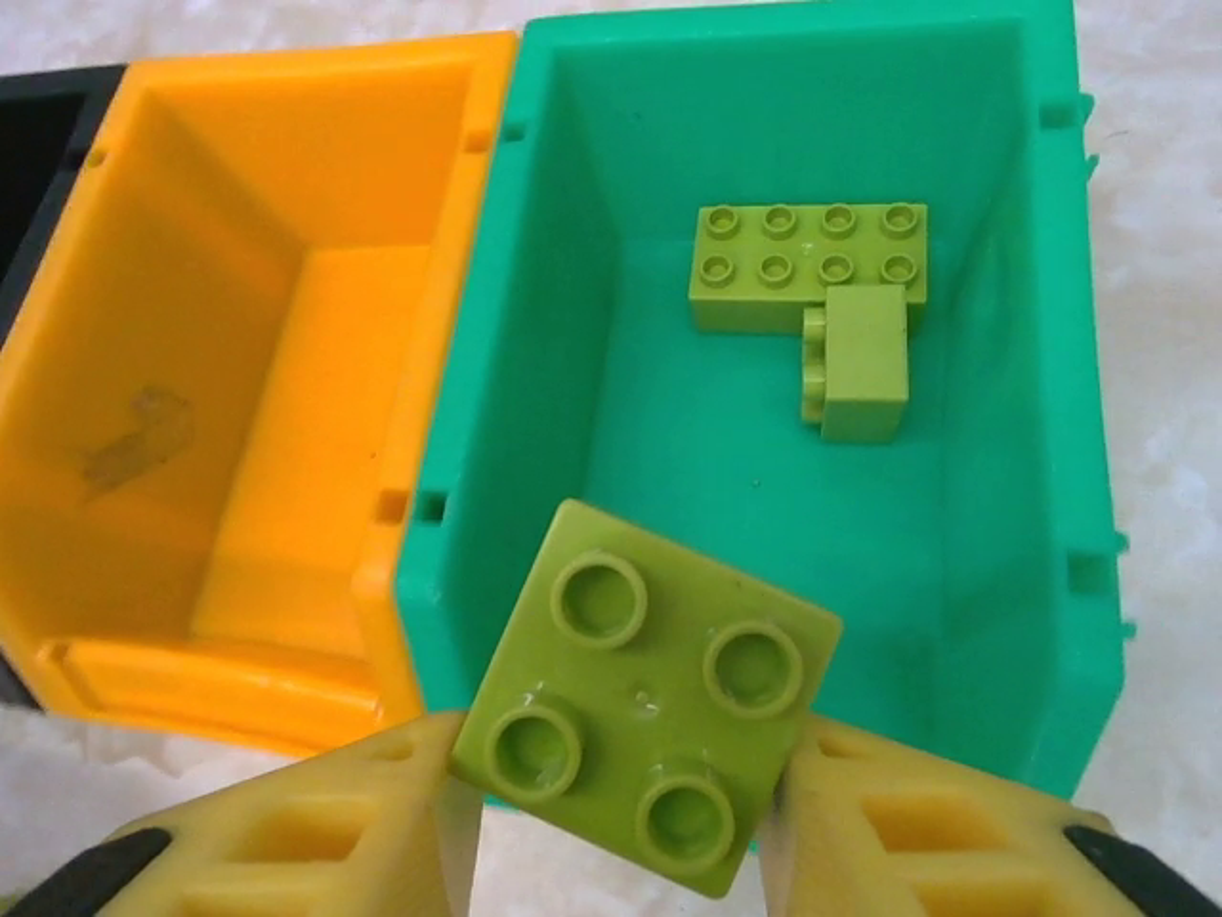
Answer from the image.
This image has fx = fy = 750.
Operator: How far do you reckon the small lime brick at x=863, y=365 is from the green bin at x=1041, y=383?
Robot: 5.6cm
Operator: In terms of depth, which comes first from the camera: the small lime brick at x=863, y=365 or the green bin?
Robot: the green bin
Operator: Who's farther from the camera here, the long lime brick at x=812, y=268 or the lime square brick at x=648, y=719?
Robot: the long lime brick
